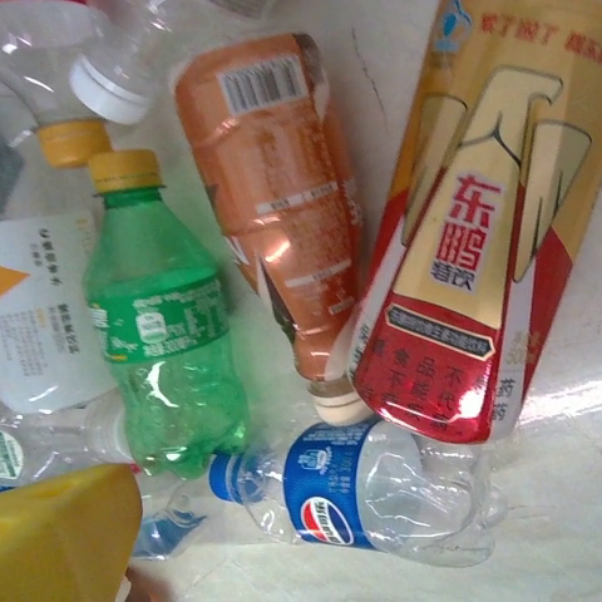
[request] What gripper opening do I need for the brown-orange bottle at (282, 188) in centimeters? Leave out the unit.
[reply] 5.3
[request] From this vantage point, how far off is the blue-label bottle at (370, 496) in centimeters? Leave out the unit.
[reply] 19.8
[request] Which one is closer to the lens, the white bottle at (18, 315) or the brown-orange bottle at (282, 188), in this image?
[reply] brown-orange bottle
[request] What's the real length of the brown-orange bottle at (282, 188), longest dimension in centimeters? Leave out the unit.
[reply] 13.2
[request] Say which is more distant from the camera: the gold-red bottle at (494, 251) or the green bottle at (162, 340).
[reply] green bottle
